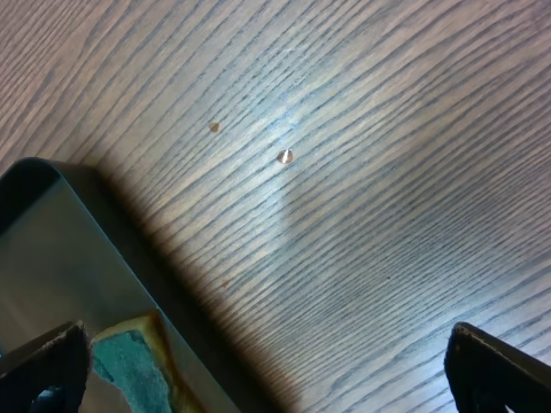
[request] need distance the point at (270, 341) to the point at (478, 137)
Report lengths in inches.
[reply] 7.0 in
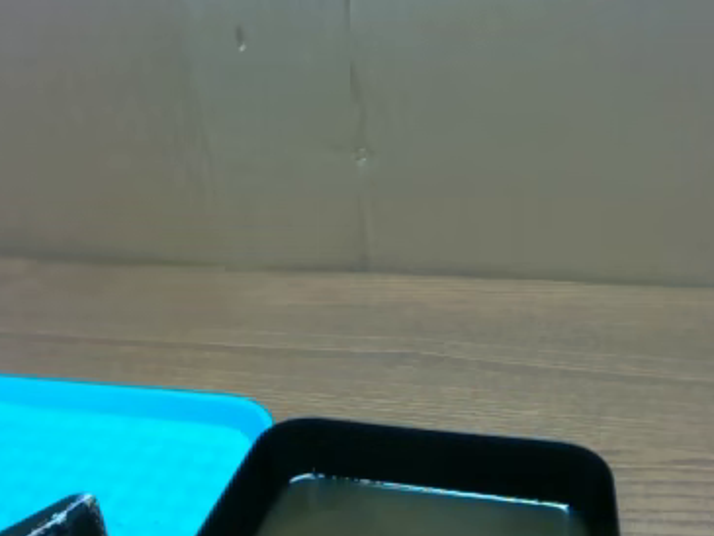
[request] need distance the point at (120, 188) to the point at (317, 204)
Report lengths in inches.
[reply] 8.5 in
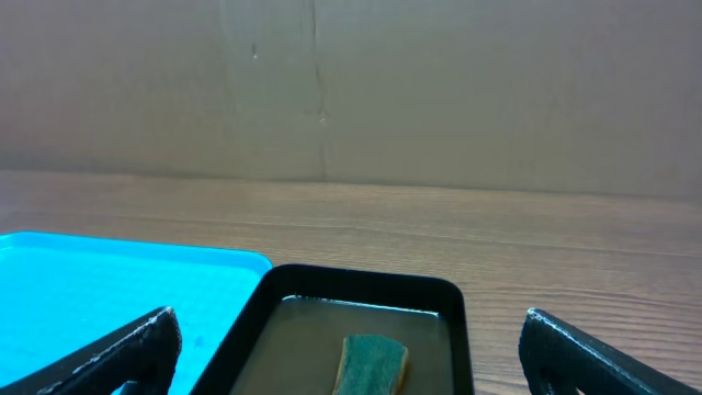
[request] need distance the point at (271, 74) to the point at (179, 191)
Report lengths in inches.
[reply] 10.5 in
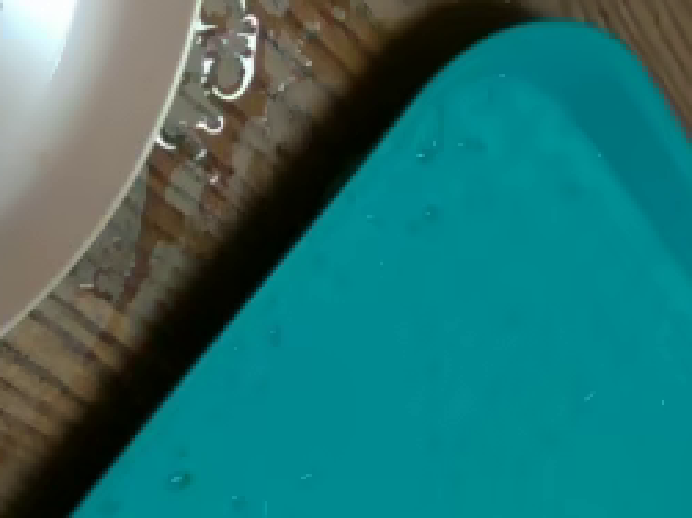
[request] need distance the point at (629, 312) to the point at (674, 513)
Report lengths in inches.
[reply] 3.8 in
